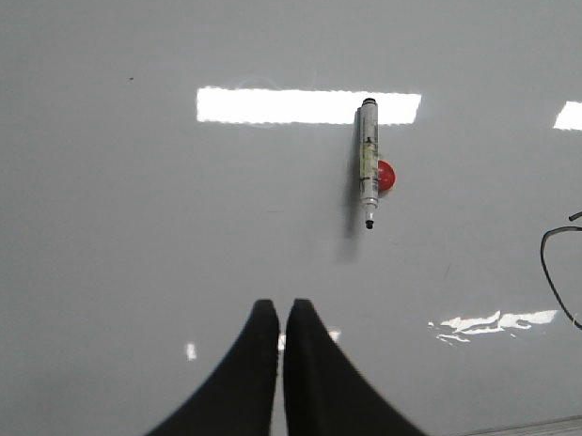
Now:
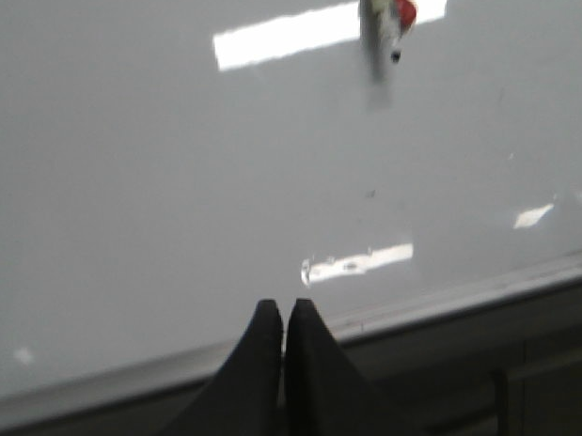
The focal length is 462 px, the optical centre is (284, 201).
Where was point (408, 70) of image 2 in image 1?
[377, 231]
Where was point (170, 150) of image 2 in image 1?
[156, 263]
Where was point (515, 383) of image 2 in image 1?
out of view
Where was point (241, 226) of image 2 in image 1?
[204, 349]
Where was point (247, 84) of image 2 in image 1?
[239, 214]
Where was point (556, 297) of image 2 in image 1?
out of view
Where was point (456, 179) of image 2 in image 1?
[400, 339]
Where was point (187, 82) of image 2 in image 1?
[186, 201]
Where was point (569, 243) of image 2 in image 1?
[482, 417]
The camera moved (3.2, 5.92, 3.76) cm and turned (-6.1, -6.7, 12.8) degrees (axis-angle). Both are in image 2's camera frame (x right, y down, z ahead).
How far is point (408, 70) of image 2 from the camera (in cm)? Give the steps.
In image 1: (377, 231)
Lens distortion: small
Without the rotation = (377, 231) rotated by (6.1, 6.7, -12.8) degrees = (434, 154)
Parallax in y = 154 - 70 = 84 px
Pixels from centre = 154 - 201 = -47 px
Depth = (focal length · move down - pixels from centre · move ahead) / parallax = (462 · 5.92 - (-47) · 3.76) / 84 = (2735.04 - (-176.72)) / 84 = 2911.76 / 84 = 34.7 cm
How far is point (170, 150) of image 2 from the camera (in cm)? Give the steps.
In image 1: (156, 263)
Lens distortion: small
Without the rotation = (156, 263) rotated by (6.1, 6.7, -12.8) degrees = (224, 233)
Parallax in y = 233 - 150 = 83 px
Pixels from centre = 233 - 201 = 32 px
Depth = (focal length · move down - pixels from centre · move ahead) / parallax = (462 · 5.92 - 32 · 3.76) / 83 = (2735.04 - 120.32) / 83 = 2614.72 / 83 = 31.5 cm
